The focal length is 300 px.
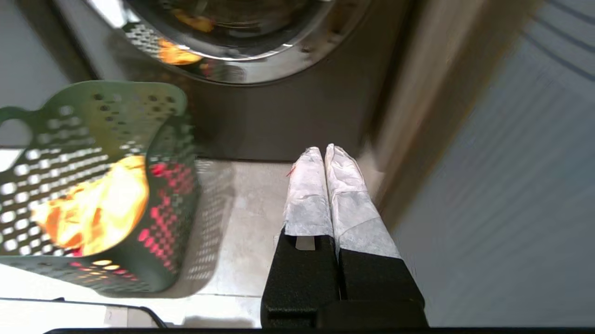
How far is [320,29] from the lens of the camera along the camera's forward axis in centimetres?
56.9

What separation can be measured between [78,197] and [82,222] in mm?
61

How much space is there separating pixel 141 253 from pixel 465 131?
506 millimetres

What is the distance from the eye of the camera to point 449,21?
0.545 m

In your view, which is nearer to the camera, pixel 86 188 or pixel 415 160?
pixel 415 160

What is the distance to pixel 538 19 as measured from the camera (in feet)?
0.676

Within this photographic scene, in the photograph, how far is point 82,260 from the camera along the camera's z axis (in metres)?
0.428

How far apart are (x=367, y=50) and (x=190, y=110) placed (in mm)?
441

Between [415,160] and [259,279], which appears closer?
[415,160]

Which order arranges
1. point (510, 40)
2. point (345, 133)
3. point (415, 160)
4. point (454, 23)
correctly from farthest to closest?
point (345, 133)
point (454, 23)
point (415, 160)
point (510, 40)

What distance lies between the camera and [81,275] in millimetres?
501

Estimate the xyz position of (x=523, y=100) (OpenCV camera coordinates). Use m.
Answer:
(0.168, -0.049, 0.221)

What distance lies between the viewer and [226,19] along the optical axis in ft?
1.923

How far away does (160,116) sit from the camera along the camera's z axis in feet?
2.301

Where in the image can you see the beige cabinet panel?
[418,115]

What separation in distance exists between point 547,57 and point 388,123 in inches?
23.50

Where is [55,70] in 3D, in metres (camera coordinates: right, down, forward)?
(-0.567, -0.222, 0.691)

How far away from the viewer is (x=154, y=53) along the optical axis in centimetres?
61.4
